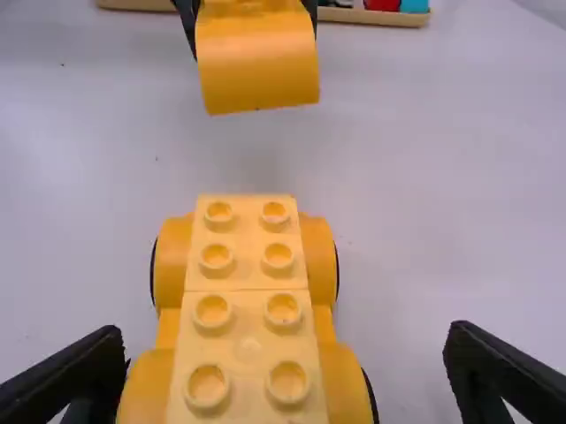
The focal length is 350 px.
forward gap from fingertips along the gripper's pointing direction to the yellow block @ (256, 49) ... 3.2 centimetres.
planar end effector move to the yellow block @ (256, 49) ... Left: 0.8 centimetres; up: 7.3 centimetres.
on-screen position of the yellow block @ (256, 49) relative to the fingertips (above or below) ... Above.
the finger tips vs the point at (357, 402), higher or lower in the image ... Higher.
